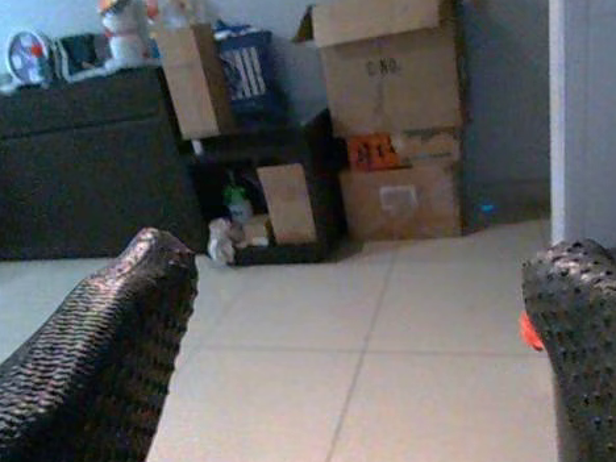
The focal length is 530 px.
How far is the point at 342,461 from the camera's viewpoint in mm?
1119

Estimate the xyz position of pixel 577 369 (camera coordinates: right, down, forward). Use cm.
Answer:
(4.1, 2.1, 8.1)

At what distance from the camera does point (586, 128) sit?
94.1cm

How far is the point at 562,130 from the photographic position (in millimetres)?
968

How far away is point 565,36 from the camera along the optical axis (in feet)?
2.95

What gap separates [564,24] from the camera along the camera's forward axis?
0.89 m

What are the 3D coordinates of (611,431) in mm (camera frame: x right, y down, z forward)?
(41, 27, 72)

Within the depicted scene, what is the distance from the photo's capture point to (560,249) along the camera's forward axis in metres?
0.10

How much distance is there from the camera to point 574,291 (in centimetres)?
8.3

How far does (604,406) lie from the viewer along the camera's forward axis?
0.07 meters
